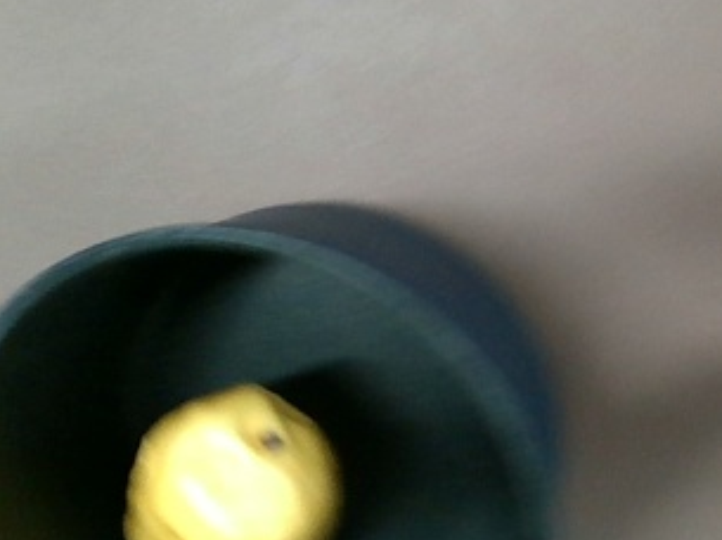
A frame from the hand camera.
From where this photo was taken, how far away is the potato seen at (230,493) in inches? Answer in JSON.
=> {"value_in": 11.1}
Let me know the depth of the pot seen at (446,401). I need it in inches. Answer in JSON.
=> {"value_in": 12.0}
please estimate depth for point (716,76)
I need it in inches. Answer in JSON.
=> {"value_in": 10.4}
distance the potato seen at (230,493) and the pot seen at (446,401)
I need it in inches. Answer in JSON.
=> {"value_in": 2.9}
is point (81,429) closer than 5.1 inches to the camera
Answer in JSON.
=> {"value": false}
depth from camera for point (531,133)
I need it in inches. Answer in JSON.
=> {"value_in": 11.2}
what is distance of point (39,219) to the camera
I need it in inches. Answer in JSON.
=> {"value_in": 13.6}
Guess how far point (136,20) is from the lens. I need it in inches. Answer in JSON.
=> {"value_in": 12.5}
